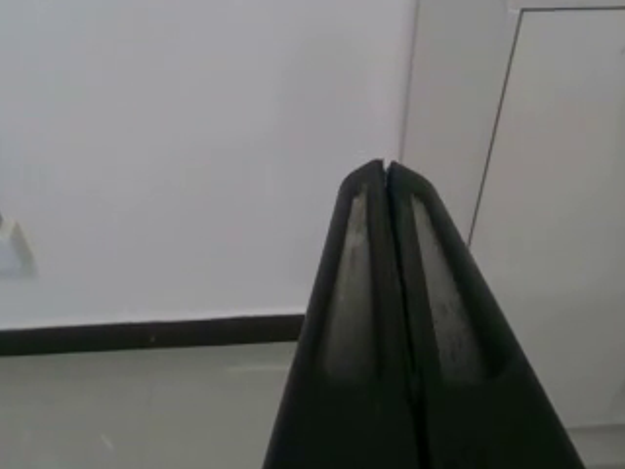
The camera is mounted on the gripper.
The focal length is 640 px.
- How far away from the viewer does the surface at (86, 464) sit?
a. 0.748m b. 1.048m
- b
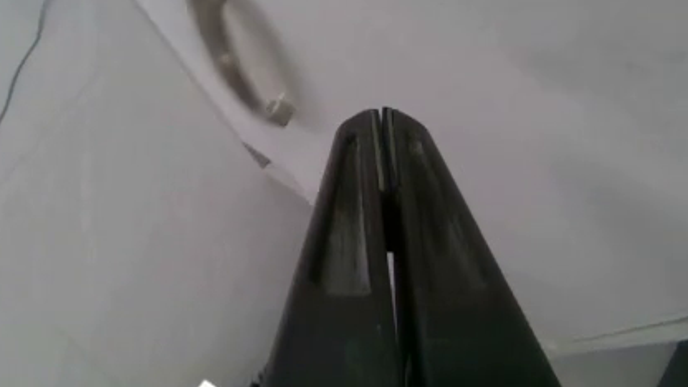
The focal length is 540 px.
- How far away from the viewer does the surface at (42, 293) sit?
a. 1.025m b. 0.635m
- a
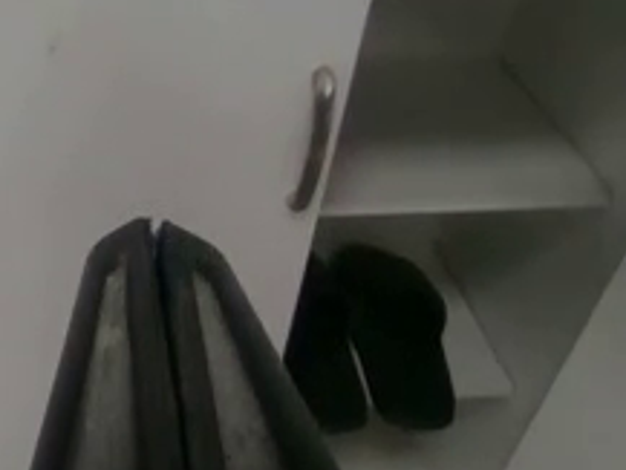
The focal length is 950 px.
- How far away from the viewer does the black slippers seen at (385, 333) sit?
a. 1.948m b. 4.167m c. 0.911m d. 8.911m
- c
